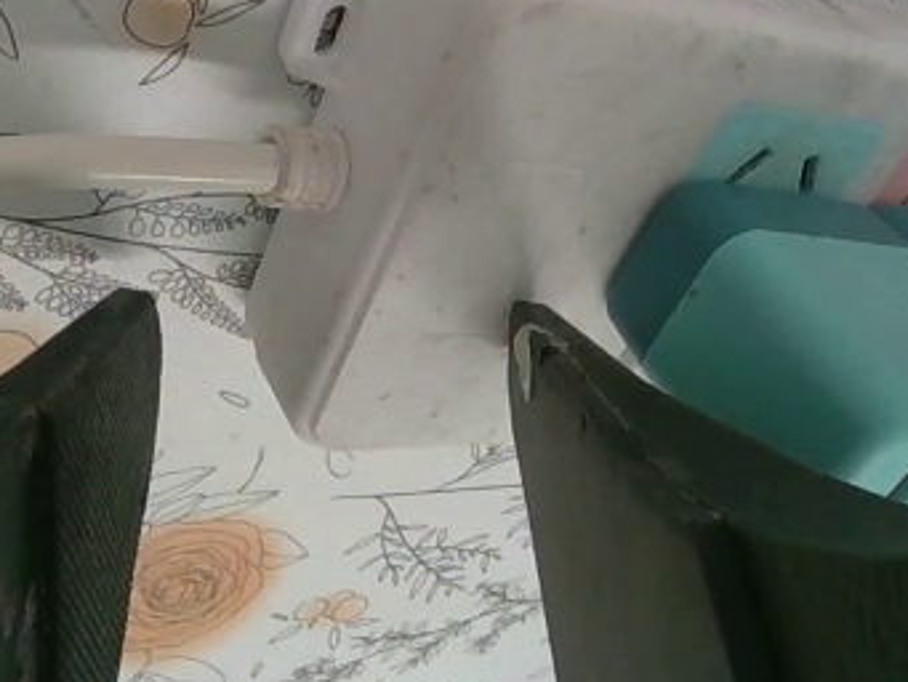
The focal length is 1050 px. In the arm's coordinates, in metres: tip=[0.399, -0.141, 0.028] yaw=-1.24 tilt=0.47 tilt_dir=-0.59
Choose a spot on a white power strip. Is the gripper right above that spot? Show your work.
White power strip: pixel (528, 70)
Going straight down, the gripper lands at: (328, 317)
Gap right in the picture ≈ 0.021 m
Gap up in the picture ≈ 0.042 m
Picture right, in the arm's axes = (cos(yaw), sin(yaw)) = (cos(-1.24), sin(-1.24)) = (0.325, -0.946)
Picture up, in the arm's axes = (-sin(yaw), cos(yaw)) = (0.946, 0.325)
Move = gap right · picture right + gap up · picture up = 0.021 · (0.325, -0.946) + 0.042 · (0.946, 0.325) = (0.047, -0.006) m
Goal = tip + move = (0.399, -0.141) + (0.047, -0.006) = (0.446, -0.147) m
Distance to move = √(0.047² + (-0.006)²) = 0.047 m
Lined up (within 0.02 m)? 0.047 ≥ 0.02, so no
